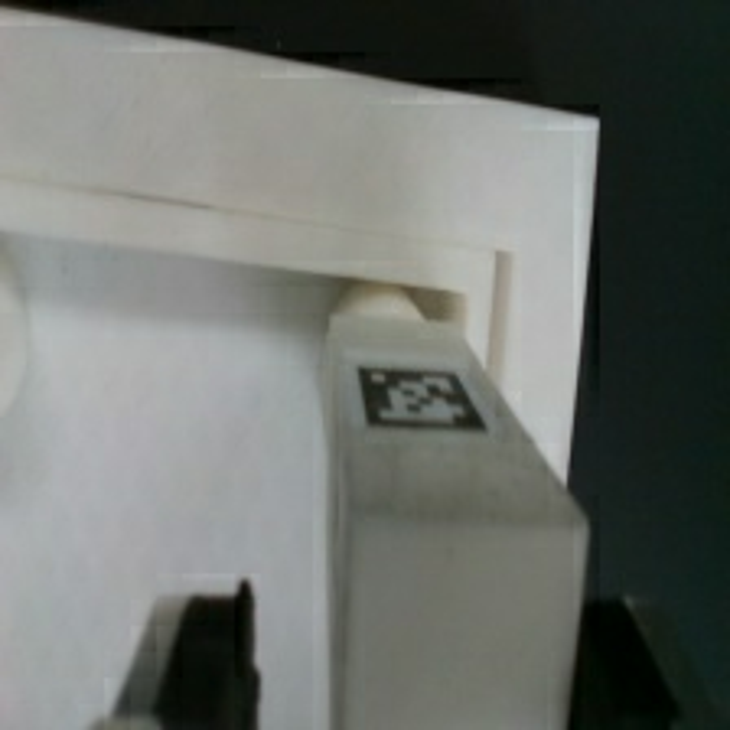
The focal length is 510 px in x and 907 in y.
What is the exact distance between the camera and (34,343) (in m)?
0.144

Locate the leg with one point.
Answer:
(441,490)

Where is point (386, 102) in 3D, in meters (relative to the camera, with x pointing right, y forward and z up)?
(0.004, 0.121, 0.034)

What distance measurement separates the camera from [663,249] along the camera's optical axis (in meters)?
0.163

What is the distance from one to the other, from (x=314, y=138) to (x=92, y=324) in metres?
0.073

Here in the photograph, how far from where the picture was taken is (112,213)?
0.385 feet

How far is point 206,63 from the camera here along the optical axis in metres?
0.116

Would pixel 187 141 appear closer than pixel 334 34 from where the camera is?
Yes

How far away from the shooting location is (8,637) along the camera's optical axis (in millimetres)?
155

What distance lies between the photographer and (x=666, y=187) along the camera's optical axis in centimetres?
16.1

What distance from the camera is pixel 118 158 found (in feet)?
0.381

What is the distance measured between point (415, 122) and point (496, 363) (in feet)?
0.132

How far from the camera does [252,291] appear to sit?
149 mm

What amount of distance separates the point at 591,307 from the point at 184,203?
0.399 ft

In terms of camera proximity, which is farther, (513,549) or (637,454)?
(637,454)

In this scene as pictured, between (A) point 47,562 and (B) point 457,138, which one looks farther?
(A) point 47,562

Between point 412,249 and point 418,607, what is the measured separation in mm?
72

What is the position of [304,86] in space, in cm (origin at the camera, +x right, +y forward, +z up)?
(-1.5, 11.8, 3.5)
